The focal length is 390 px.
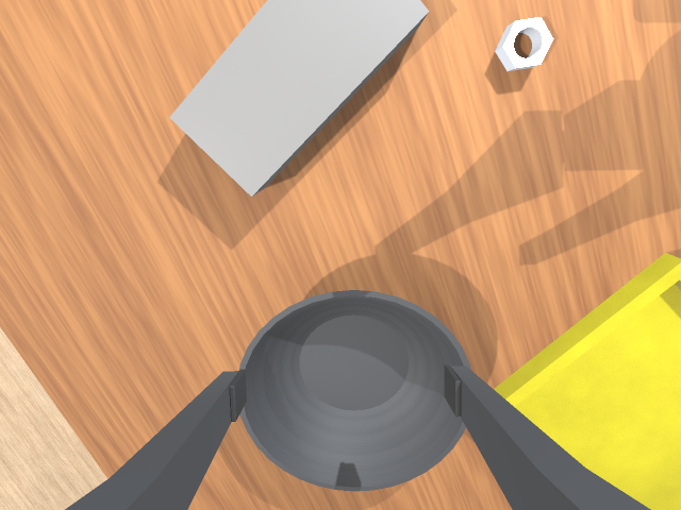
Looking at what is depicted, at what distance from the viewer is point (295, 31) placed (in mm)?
160

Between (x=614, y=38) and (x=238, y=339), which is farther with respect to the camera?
(x=238, y=339)

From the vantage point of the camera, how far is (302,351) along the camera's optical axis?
0.759 ft

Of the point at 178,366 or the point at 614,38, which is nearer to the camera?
the point at 614,38

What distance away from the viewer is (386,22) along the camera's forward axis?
0.158 metres

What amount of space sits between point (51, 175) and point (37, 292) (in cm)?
7.1

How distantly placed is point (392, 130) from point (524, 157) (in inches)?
2.70

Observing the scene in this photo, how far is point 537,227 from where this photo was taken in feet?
0.689

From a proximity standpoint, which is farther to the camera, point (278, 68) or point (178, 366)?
point (178, 366)

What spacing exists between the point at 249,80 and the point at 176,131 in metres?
0.057

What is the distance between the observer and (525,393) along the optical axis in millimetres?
226

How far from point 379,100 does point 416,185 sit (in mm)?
46

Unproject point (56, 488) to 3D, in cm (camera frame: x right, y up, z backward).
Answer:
(-77.3, -63.6, -107.1)

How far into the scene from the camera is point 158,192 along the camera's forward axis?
0.209 m

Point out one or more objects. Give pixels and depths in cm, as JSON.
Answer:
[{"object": "bowl", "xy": [352, 390], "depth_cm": 23.9}, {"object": "nut", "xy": [536, 39], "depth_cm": 17.9}, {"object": "block", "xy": [289, 80], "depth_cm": 16.6}]

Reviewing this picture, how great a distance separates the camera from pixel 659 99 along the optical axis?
190 mm

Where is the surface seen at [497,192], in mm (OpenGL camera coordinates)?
(82, 32, -205)

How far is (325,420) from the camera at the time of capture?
0.785 ft
